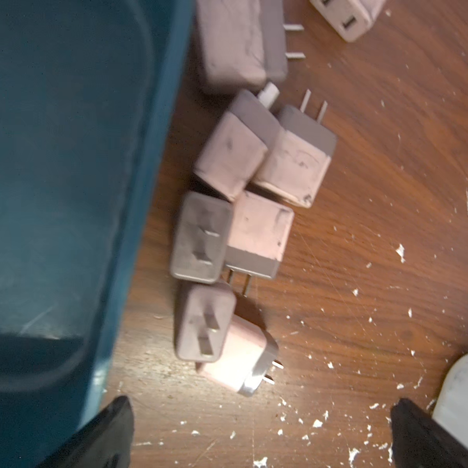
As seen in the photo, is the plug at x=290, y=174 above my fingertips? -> Yes.
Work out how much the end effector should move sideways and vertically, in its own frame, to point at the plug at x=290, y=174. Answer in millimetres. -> 20 mm to the right and 52 mm up.
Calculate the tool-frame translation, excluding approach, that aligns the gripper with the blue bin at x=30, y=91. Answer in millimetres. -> 114 mm to the left and 93 mm up.
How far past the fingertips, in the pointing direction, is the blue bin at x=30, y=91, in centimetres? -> About 8.8 cm.
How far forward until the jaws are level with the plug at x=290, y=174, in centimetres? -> About 9.6 cm.
